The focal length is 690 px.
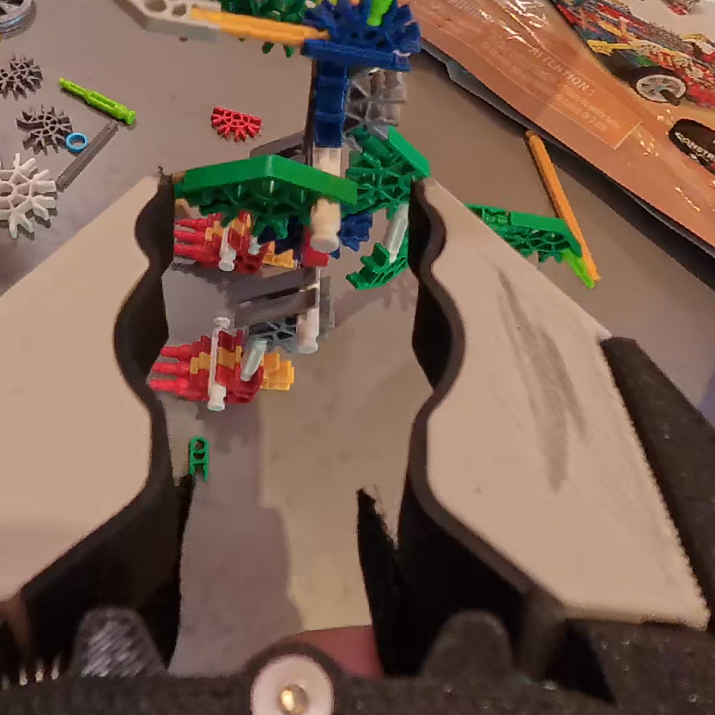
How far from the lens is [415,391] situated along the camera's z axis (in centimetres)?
27.5

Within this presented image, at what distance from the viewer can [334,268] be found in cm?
28.5

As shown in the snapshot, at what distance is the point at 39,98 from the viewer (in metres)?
0.28

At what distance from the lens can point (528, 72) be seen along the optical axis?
1.120 feet

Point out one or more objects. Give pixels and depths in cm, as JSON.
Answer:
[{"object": "rod-and-connector toy model", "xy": [358, 22], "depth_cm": 12.5}, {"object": "green connectors", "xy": [259, 179], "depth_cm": 14.0}, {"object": "red parts bag", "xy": [677, 41], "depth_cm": 39.8}]

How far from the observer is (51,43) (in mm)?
293

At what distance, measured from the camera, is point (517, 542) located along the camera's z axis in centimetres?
7.2

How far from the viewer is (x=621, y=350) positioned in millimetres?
95

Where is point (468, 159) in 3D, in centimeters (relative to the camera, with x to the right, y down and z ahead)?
(5.2, -9.9, 33.0)

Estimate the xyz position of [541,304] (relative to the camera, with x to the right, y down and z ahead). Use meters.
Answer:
(0.026, -0.009, 0.101)

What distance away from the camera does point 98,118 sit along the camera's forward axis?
0.934ft
